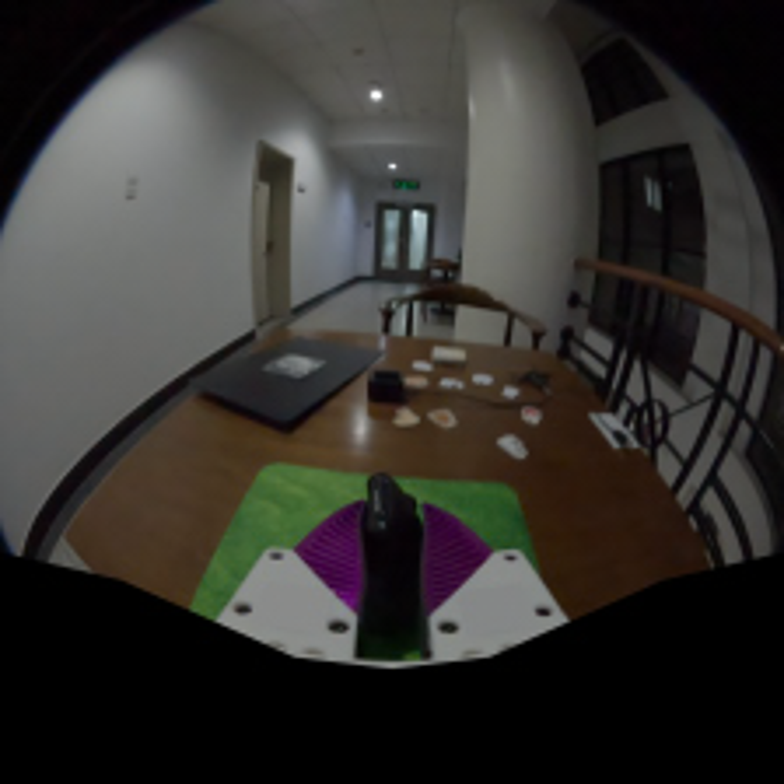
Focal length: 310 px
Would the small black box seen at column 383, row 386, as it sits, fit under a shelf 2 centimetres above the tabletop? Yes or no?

no

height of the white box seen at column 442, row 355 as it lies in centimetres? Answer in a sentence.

Its top is 1.9 centimetres up.

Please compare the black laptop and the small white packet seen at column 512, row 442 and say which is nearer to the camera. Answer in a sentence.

That's the small white packet.

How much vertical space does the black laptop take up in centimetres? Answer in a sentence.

I'd say 1.5 centimetres.

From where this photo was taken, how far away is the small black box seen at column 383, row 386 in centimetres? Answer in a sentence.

The small black box seen at column 383, row 386 sits about 42.4 centimetres away.

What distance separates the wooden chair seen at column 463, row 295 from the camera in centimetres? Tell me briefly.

Around 127.2 centimetres.

